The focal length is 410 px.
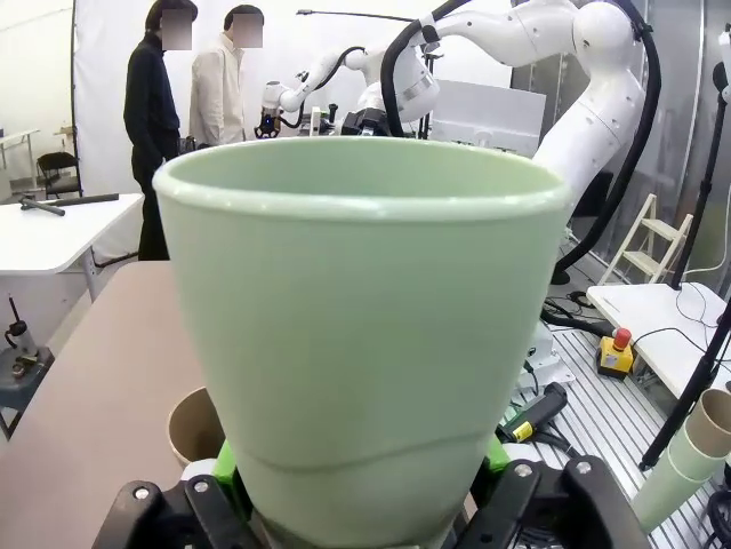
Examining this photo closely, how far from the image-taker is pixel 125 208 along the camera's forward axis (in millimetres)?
1144

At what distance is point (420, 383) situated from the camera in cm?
6.2

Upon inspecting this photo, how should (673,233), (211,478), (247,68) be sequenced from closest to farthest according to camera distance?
(211,478)
(673,233)
(247,68)

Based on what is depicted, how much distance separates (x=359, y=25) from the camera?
2.237 metres

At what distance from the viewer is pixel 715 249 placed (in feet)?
6.770

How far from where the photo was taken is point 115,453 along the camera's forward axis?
1.281 ft

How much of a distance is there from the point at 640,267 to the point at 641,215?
0.361m

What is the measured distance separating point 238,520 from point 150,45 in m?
2.060

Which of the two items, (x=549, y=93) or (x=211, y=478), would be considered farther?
(x=549, y=93)

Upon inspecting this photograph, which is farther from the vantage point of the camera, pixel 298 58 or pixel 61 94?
pixel 61 94

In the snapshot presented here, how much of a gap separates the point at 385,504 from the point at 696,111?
10.829ft

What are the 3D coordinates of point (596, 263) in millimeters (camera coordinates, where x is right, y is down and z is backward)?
(1943, -120, -3057)

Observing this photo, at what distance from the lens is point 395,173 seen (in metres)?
0.114

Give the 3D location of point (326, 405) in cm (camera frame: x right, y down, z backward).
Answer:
(-0.6, 2.0, -6.3)

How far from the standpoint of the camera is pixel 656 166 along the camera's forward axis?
8.415 feet

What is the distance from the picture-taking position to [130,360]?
1.755ft

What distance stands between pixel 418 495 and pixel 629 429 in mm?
796

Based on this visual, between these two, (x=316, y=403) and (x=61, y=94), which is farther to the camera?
(x=61, y=94)

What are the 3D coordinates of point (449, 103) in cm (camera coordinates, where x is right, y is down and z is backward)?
(47.0, -94.1, -206.9)

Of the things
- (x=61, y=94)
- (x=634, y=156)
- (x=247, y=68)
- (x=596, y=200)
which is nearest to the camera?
(x=634, y=156)

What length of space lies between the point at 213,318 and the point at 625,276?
322.2 centimetres

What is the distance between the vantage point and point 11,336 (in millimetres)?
1064

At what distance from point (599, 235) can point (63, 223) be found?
4.513 feet
